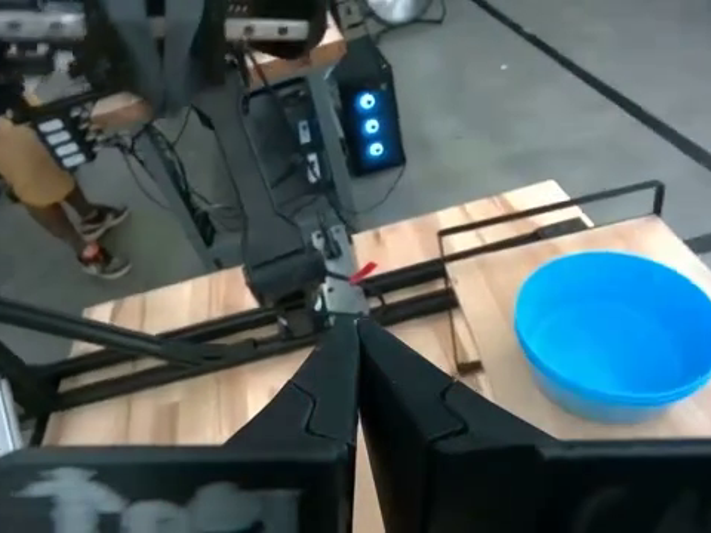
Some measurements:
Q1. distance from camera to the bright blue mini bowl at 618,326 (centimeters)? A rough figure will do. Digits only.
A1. 34

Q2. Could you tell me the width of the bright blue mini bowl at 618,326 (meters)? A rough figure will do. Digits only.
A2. 0.12

